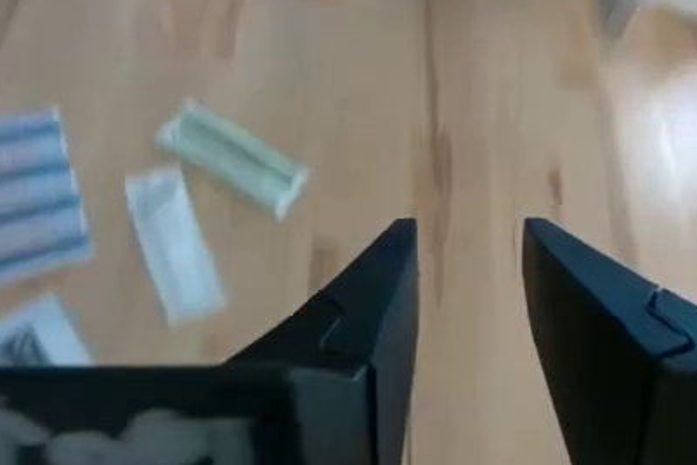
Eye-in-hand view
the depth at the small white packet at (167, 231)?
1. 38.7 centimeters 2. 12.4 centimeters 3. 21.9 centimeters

3.

